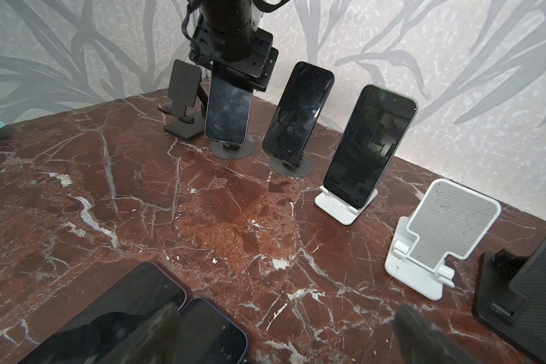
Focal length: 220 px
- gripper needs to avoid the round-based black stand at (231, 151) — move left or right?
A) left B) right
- B)
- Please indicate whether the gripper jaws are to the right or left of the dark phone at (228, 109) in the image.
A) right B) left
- A)
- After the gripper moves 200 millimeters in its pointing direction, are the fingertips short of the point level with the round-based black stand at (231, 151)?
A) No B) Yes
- B)
